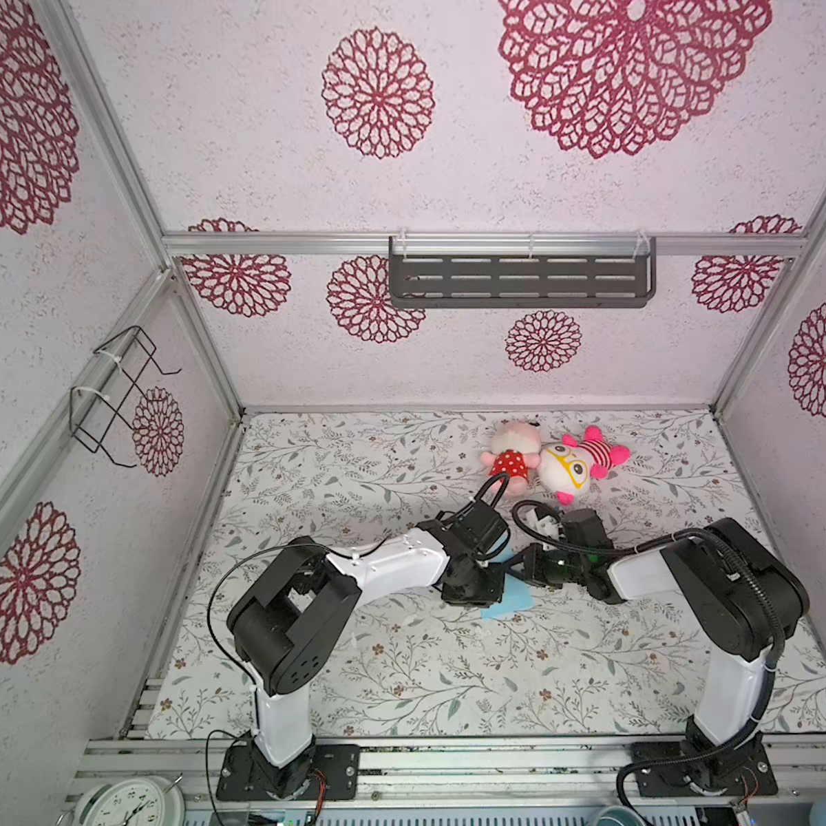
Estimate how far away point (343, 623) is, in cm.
50.6
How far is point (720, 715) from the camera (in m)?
0.62
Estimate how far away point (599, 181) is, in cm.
88.2
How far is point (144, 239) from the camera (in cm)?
91.5
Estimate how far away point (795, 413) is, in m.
1.02
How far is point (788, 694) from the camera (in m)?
0.83
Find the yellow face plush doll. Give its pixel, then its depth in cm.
(567, 467), 102.3 cm
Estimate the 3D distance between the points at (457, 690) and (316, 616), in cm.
43.9
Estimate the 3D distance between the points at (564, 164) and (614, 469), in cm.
59.6
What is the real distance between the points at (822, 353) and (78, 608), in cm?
132.8
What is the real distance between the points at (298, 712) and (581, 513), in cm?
49.6
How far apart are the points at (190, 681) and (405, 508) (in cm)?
47.6
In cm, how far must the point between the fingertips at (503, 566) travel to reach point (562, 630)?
15.6
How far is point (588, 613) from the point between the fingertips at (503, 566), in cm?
17.4
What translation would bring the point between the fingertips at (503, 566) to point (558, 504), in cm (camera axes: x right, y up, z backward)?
11.7, 11.2, -6.5
